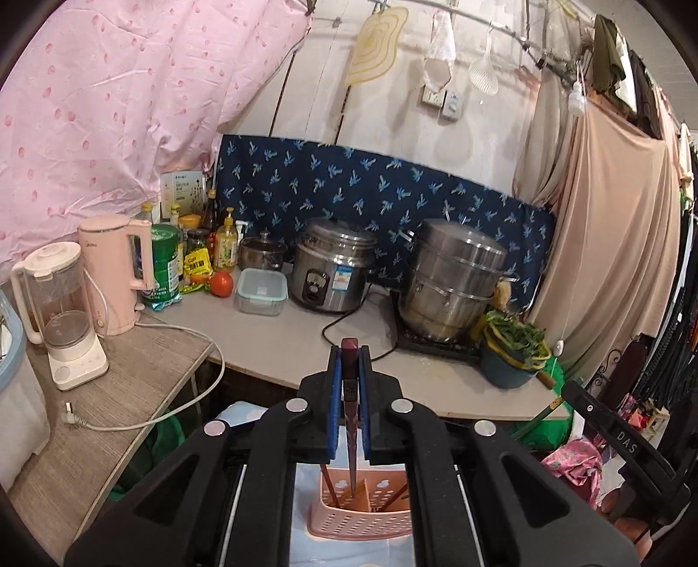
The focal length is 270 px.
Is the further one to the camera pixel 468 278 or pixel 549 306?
pixel 549 306

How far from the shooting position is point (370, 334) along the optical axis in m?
0.793

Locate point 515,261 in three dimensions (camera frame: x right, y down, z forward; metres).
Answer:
(0.671, -0.089, 0.939)

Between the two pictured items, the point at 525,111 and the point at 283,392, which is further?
the point at 525,111

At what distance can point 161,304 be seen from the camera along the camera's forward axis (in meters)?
0.590

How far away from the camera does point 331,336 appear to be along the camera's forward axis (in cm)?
72.9

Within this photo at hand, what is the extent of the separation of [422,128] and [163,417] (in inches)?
48.06

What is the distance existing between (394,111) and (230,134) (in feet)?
2.294

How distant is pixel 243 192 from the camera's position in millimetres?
1007

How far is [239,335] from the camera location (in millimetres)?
626

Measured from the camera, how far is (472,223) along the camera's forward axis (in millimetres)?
965

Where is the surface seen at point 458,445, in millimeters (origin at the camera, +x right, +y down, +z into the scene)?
(32, 49, 65)

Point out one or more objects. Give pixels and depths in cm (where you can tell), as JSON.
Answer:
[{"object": "dark red chopstick", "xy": [350, 419]}, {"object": "pink perforated utensil holder", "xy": [356, 521]}, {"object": "rice cooker", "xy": [332, 271], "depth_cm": 76.0}, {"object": "counter", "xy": [306, 340], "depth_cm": 68.5}]

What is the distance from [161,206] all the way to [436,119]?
3.676ft

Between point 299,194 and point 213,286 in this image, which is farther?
point 299,194

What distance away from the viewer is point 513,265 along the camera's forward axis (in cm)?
94.4

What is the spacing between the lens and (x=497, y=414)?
1.834 feet

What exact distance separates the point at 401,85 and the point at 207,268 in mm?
1033
